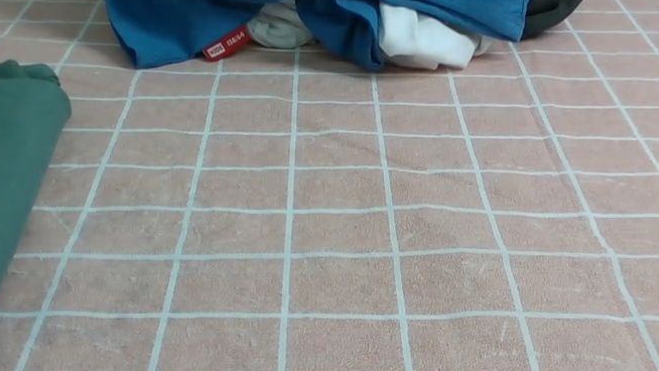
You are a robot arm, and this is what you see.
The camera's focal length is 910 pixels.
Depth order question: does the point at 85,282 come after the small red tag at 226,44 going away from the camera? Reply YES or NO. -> NO
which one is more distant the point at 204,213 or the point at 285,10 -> the point at 285,10
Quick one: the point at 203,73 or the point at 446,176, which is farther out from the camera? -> the point at 203,73
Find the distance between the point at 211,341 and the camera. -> 35.6 cm
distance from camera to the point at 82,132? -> 50.2 cm
